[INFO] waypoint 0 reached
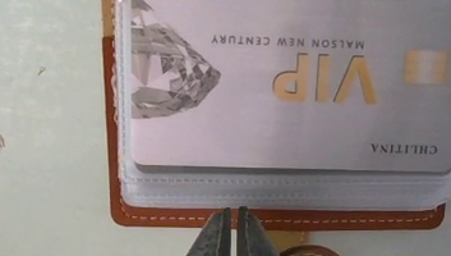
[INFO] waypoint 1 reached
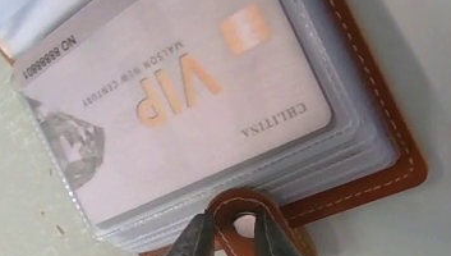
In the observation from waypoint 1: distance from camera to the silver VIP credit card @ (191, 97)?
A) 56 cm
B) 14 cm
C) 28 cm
B
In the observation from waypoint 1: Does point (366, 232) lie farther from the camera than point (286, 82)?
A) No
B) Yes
B
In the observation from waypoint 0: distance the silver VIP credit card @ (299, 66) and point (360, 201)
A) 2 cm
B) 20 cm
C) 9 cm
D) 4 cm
D
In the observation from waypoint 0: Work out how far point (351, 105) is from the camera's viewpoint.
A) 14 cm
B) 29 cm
A
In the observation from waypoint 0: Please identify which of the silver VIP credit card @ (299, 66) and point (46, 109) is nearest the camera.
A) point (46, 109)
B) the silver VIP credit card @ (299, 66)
B
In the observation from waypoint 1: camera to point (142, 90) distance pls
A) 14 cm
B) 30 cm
A
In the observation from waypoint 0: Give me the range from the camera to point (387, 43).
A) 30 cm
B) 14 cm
B
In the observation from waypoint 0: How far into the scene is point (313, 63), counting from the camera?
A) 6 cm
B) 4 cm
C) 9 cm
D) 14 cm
D
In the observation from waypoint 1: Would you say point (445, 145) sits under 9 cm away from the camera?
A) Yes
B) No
B
